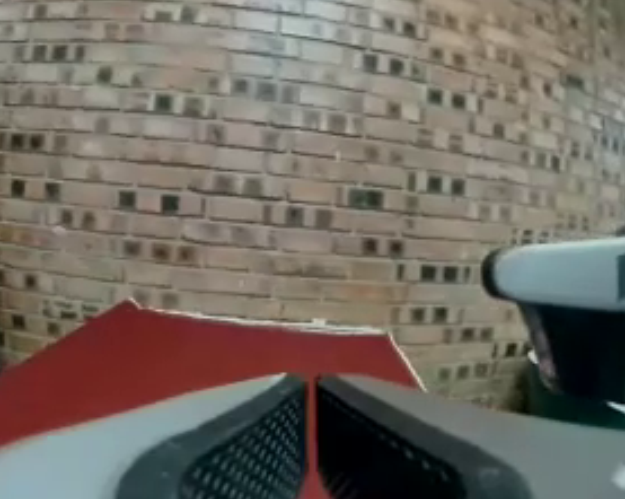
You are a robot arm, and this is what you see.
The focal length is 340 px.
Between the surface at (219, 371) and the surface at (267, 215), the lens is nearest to the surface at (219, 371).
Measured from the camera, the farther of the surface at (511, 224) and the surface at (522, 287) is the surface at (511, 224).
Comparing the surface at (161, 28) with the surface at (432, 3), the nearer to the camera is the surface at (161, 28).
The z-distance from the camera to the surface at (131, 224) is 76.4 centimeters.
